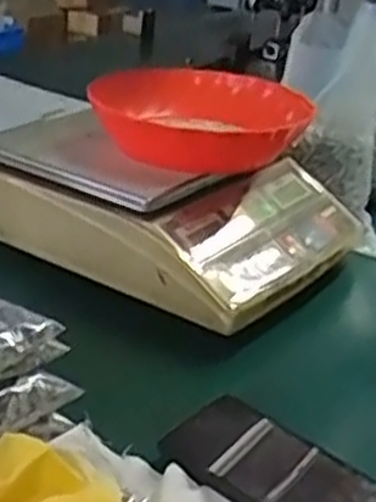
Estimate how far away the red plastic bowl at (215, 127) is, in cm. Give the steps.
Endpoints: (91, 108), (316, 108)
Actual span ~ 21.7 cm
Apparent span = 316 - 91 = 225 px
Focal length ~ 850 px
Distance from the camera = focal length * actual span / apparent span = 850 * 21.7 / 225 = 82.0 cm
